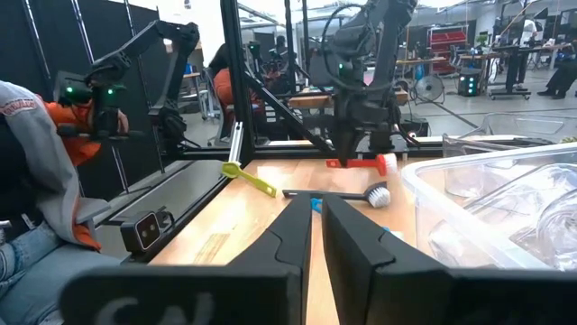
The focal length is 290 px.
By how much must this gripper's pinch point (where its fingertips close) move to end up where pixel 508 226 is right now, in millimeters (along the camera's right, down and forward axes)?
(199, 42, 167)

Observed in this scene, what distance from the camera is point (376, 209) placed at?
510 millimetres

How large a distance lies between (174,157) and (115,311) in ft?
3.347

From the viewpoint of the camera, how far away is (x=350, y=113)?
561mm

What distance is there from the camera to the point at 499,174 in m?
0.276

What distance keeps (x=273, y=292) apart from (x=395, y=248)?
4.1 cm

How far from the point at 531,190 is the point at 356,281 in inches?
11.68

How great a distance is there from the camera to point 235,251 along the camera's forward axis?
1.411ft

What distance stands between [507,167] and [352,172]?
42.8 cm

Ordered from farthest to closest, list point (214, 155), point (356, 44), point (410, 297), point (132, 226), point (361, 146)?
point (214, 155), point (361, 146), point (356, 44), point (132, 226), point (410, 297)

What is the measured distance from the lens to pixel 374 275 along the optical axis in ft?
0.197

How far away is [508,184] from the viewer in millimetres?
277

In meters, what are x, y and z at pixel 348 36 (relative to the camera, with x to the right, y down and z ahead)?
(0.109, -0.230, 0.534)

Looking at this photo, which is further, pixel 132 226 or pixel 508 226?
pixel 132 226

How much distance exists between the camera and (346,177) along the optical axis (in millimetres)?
677

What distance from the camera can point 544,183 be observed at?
276 millimetres

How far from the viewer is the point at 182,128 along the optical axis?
0.967 meters

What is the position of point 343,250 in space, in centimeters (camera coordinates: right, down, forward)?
(1.5, 2.4, 8.1)

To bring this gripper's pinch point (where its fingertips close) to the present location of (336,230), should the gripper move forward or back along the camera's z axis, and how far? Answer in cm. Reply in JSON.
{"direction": "back", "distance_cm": 2.3}

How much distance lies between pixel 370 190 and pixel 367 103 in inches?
6.82

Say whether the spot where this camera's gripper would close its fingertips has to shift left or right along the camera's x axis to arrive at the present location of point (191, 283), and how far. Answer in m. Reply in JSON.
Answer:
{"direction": "left", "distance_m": 0.022}

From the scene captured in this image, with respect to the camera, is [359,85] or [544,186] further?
[359,85]

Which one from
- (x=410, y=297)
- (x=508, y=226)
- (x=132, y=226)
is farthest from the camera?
(x=132, y=226)

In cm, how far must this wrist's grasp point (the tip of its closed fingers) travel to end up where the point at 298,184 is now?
55.5

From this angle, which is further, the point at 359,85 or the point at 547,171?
the point at 359,85

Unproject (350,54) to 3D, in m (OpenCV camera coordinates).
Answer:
(0.112, -0.196, 0.534)
